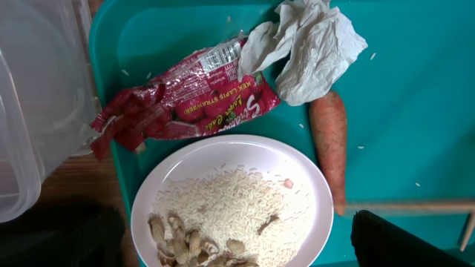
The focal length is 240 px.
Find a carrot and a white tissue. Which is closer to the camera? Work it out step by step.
Carrot: pixel (327, 107), depth ≈ 18.9 cm
White tissue: pixel (314, 33), depth ≈ 13.8 cm
Comparison: 13.8 < 18.9
Answer: white tissue
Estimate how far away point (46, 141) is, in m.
0.200
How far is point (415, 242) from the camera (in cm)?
6.7
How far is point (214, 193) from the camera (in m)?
0.222
